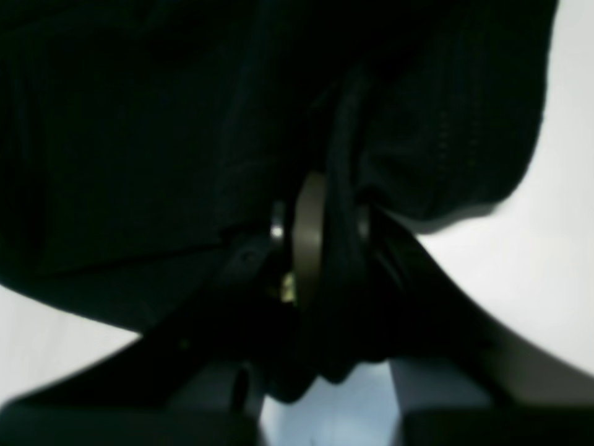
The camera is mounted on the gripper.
Along the viewing direction, how far away is the point at (446,246), in centimeters? Roughly is fine.
Close to 13 centimeters.

What's the difference between how far the point at (45,282) is and how far the point at (488,104) is from the camera, in centimeters? Roughly is fine.
About 7 centimeters.

How far back from the lens is the point at (521,305), in centimeters? Roughly is fine.
Its depth is about 12 centimeters.

Which is the far one, the point at (526,300) or the point at (130,281)?
The point at (130,281), I'd say.

How far does the camera sit from the point at (21,64), in centimeters? Roughly is fine.
It's roughly 20 centimeters from the lens.

